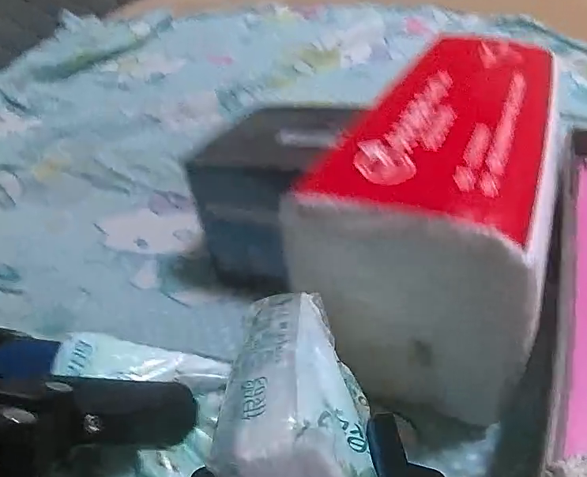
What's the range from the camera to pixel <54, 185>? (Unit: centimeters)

Depth: 33.9 cm.

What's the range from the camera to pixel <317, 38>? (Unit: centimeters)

Depth: 48.0 cm.

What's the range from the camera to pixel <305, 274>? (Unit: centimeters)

Depth: 14.7 cm.

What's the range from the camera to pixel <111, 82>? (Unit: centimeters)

Depth: 48.9 cm.

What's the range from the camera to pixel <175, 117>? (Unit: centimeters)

Depth: 38.7 cm.

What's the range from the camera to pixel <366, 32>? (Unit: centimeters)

Depth: 46.1 cm.

